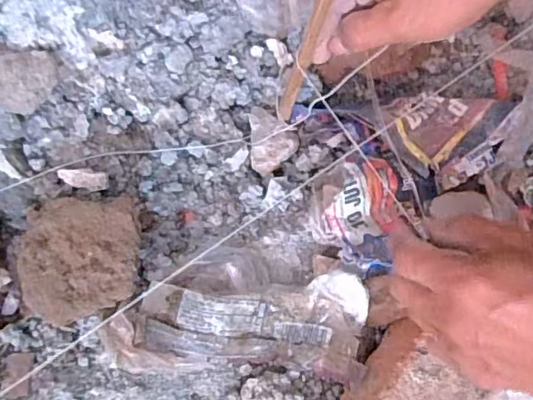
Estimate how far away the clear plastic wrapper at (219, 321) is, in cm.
35.4
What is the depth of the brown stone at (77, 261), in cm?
35.6
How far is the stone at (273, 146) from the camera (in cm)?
43.3
